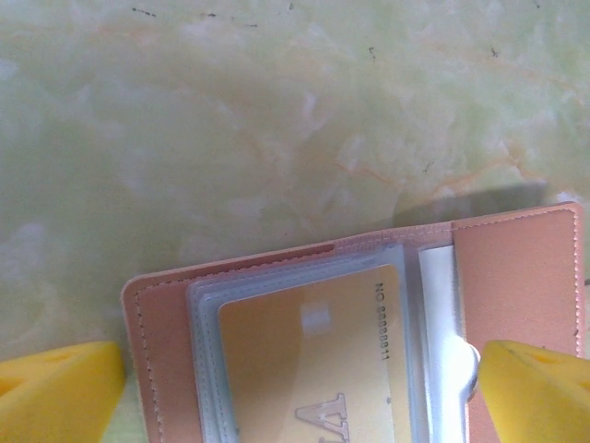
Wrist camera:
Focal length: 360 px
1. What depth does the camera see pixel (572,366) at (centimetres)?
It's 7 centimetres away.
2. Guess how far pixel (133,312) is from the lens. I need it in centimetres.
Its depth is about 9 centimetres.
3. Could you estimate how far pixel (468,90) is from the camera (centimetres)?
Depth: 13 centimetres.
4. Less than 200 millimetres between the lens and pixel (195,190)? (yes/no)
Yes.
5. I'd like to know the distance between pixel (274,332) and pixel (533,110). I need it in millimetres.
~133 millimetres
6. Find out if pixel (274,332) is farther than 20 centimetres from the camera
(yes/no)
No.
